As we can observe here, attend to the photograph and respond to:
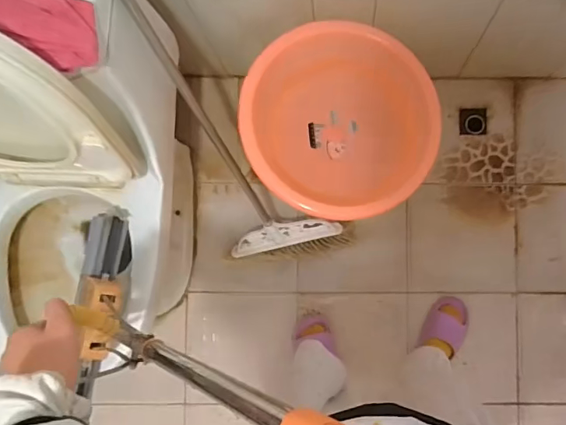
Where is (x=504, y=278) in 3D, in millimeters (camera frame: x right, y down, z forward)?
(565, 166, 1156)

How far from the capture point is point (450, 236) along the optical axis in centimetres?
121.5

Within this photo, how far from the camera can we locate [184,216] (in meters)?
1.27

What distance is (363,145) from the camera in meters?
0.94

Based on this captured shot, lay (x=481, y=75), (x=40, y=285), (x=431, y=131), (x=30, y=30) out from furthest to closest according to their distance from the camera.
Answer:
(x=481, y=75), (x=40, y=285), (x=431, y=131), (x=30, y=30)

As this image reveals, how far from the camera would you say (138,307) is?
35.88 inches

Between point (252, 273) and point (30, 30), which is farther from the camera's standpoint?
point (252, 273)

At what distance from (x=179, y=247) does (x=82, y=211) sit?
23.8cm

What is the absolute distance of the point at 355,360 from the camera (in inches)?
47.12

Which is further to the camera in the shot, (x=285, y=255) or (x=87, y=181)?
(x=285, y=255)

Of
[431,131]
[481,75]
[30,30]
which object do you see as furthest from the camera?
[481,75]

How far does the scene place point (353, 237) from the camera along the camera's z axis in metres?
1.21

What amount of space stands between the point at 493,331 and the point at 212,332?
0.72 m

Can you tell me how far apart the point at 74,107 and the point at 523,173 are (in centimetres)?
101.3

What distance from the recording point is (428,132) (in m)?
0.88

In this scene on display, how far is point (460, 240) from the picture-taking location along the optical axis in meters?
1.21

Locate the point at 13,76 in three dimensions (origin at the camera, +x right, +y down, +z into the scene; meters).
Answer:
(-0.330, -0.165, 0.663)

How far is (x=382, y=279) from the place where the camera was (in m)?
1.20

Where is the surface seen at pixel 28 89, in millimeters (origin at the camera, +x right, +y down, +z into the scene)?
(-322, -155, 680)

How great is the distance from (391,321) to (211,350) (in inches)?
18.68

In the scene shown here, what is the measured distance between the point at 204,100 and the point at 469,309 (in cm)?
88.9

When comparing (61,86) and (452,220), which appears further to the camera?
(452,220)

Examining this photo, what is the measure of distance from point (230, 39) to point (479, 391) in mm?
1030
